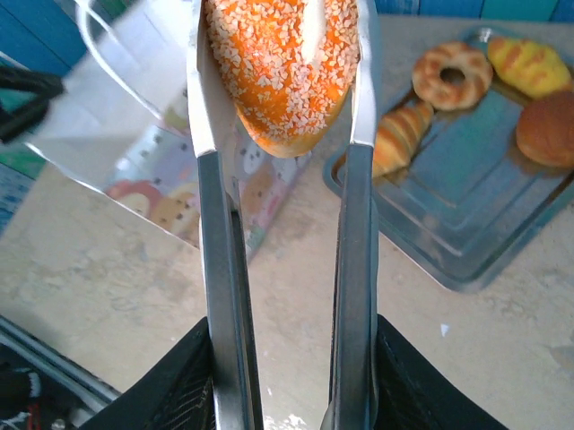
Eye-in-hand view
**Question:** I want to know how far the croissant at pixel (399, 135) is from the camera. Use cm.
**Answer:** 45.5 cm.

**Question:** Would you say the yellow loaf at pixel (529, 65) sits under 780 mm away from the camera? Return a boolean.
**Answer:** true

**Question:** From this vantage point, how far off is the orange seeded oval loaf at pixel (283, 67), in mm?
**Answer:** It's about 117 mm away.

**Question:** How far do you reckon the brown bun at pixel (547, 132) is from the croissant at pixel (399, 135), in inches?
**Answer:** Just about 6.5 in.

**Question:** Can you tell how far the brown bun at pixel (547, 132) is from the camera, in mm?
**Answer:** 403 mm, roughly.

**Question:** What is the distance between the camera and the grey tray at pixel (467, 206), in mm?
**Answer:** The depth is 442 mm.

